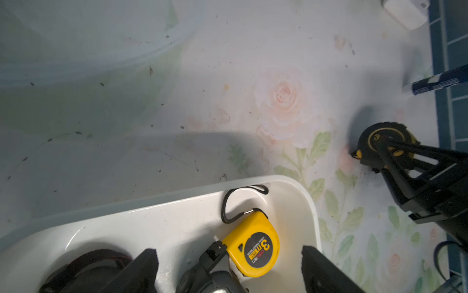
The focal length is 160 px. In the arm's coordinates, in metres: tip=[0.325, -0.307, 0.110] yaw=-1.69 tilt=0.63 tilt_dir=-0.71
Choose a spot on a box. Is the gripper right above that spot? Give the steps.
Box: pixel (314, 215)
Going straight down, the gripper lands at: (196, 209)
Offset right in the image ≈ 0.103 m
Offset up in the image ≈ -0.001 m
Image right, in the arm's axes = (cos(yaw), sin(yaw)) = (cos(-1.69), sin(-1.69)) = (-0.119, -0.993)
Image up, in the arm's axes = (-sin(yaw), cos(yaw)) = (0.993, -0.119)
Move = offset right × image right + offset up × image up = 0.103 × (-0.119, -0.993) + (-0.001) × (0.993, -0.119) = (-0.013, -0.102) m
Goal = tip + move = (0.325, -0.307) + (-0.013, -0.102) = (0.312, -0.409) m
Distance to move = √((-0.013)² + (-0.102)²) = 0.103 m
Lined up (within 0.02 m)? 0.103 ≥ 0.02, so no
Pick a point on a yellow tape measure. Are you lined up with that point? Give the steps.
Yellow tape measure: pixel (253, 243)
Going straight down, the gripper lands at: (196, 209)
Offset right in the image ≈ 0.057 m
Offset up in the image ≈ -0.034 m
Image right, in the arm's axes = (cos(yaw), sin(yaw)) = (cos(-1.69), sin(-1.69)) = (-0.119, -0.993)
Image up, in the arm's axes = (-sin(yaw), cos(yaw)) = (0.993, -0.119)
Move = offset right × image right + offset up × image up = 0.057 × (-0.119, -0.993) + (-0.034) × (0.993, -0.119) = (-0.041, -0.053) m
Goal = tip + move = (0.325, -0.307) + (-0.041, -0.053) = (0.284, -0.360) m
Distance to move = √((-0.041)² + (-0.053)²) = 0.067 m
Lined up (within 0.02 m)? 0.067 ≥ 0.02, so no
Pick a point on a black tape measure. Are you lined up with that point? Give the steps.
Black tape measure: pixel (370, 134)
Going straight down, the gripper lands at: (196, 209)
Offset right in the image ≈ 0.244 m
Offset up in the image ≈ 0.086 m
Image right, in the arm's axes = (cos(yaw), sin(yaw)) = (cos(-1.69), sin(-1.69)) = (-0.119, -0.993)
Image up, in the arm's axes = (-sin(yaw), cos(yaw)) = (0.993, -0.119)
Move = offset right × image right + offset up × image up = 0.244 × (-0.119, -0.993) + 0.086 × (0.993, -0.119) = (0.056, -0.253) m
Goal = tip + move = (0.325, -0.307) + (0.056, -0.253) = (0.381, -0.560) m
Distance to move = √(0.056² + (-0.253)²) = 0.259 m
Lined up (within 0.02 m)? 0.259 ≥ 0.02, so no
